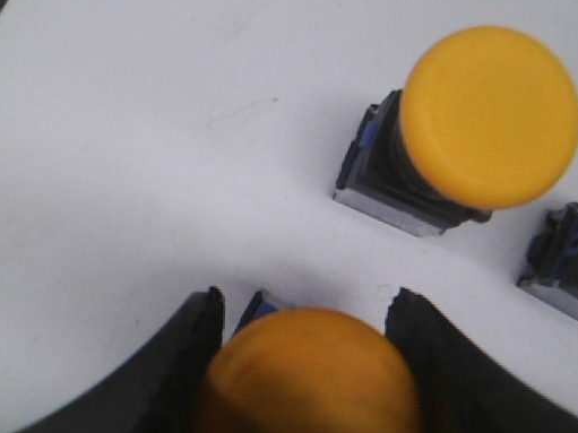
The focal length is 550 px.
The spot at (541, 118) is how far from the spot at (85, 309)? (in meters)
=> In the real scene, the spot at (85, 309) and the spot at (541, 118) are separated by 0.138 meters, point to point.
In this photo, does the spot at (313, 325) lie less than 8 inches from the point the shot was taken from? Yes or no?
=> Yes.
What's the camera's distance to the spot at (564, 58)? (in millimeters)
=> Looking through the camera, the spot at (564, 58) is about 201 millimeters away.
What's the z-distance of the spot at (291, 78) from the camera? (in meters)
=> The depth of the spot at (291, 78) is 0.188 meters.
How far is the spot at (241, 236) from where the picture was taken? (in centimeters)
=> The spot at (241, 236) has a depth from the camera of 18.0 centimeters.
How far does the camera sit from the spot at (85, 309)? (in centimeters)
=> Seen from the camera, the spot at (85, 309) lies at a depth of 17.3 centimeters.
